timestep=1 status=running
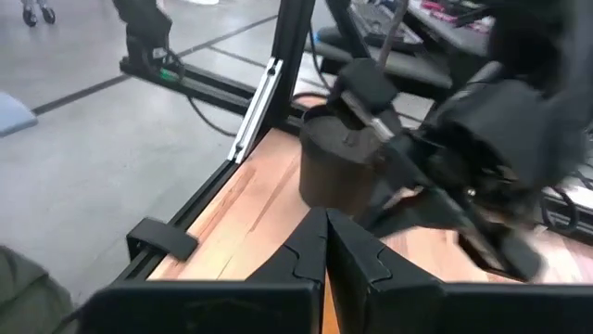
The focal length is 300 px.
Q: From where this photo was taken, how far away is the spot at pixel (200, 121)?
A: 199.3 cm
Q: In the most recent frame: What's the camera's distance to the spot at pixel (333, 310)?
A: 26.8 cm
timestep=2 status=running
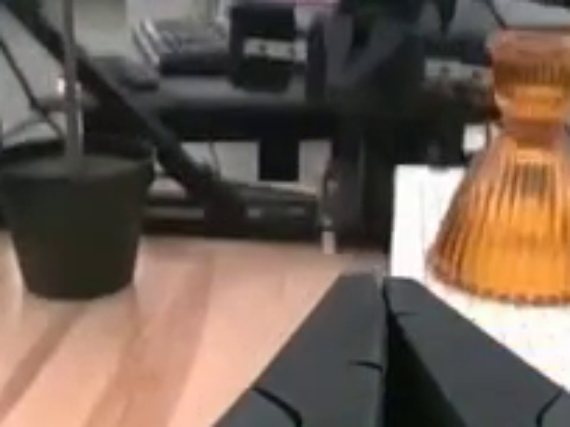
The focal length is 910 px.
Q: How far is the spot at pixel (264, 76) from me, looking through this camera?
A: 62.2 cm
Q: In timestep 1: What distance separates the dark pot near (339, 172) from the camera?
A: 30.1 cm
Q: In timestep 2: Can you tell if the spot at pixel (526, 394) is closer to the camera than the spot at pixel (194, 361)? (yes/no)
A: yes
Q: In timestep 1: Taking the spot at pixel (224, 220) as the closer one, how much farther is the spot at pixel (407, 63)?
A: 38.5 cm
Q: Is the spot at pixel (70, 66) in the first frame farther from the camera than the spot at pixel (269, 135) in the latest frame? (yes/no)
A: yes
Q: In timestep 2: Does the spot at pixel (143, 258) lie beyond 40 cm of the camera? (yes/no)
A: yes
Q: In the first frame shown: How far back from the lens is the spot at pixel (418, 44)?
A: 75.2 cm
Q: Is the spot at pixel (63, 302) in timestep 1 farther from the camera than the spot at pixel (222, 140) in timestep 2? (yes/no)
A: no
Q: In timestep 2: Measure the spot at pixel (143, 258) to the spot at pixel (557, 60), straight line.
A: 47.0 cm
